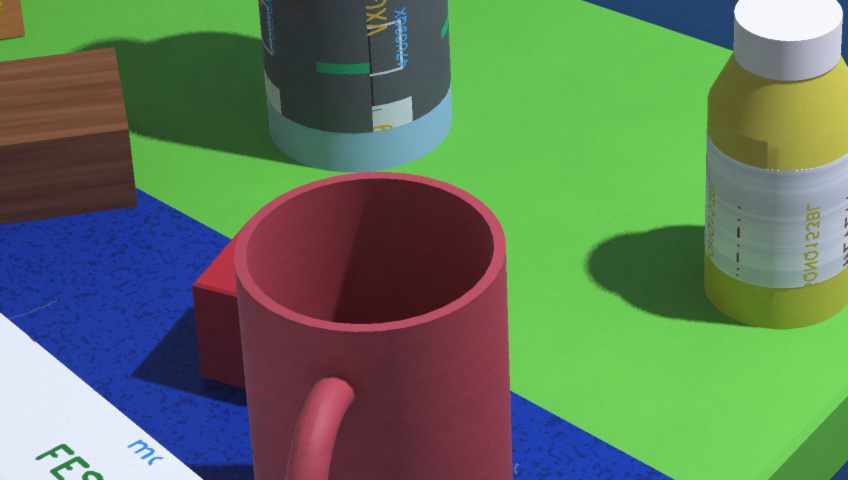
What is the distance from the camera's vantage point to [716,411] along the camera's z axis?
0.830m

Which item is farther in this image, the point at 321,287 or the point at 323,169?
the point at 323,169

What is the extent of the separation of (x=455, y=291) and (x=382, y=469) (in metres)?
0.061

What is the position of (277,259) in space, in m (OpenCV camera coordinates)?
(-0.038, 0.005, 0.758)

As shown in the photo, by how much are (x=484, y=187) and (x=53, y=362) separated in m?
0.250

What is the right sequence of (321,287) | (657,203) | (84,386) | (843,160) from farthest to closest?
1. (657,203)
2. (843,160)
3. (321,287)
4. (84,386)

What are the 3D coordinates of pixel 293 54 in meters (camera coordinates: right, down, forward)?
(-0.041, -0.058, 0.916)

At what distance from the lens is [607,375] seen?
845 mm

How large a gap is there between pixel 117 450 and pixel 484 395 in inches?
4.11

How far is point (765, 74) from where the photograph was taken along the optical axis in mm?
819

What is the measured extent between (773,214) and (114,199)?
21.3 cm

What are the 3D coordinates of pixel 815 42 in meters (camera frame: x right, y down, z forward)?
(0.108, -0.054, 0.812)

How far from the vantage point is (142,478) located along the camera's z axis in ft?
2.189

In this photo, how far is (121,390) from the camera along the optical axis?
2.781 feet

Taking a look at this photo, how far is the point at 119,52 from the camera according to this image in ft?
3.276

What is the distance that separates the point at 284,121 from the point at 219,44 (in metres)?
0.075

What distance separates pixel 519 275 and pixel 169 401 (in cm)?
11.6

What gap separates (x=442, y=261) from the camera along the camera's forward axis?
30.21 inches

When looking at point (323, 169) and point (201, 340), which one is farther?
point (323, 169)

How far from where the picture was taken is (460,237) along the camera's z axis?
29.82 inches

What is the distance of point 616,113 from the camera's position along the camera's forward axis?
956 mm

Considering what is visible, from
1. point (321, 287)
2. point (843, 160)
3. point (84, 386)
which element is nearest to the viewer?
point (84, 386)

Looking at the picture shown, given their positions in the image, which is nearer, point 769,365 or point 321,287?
point 321,287
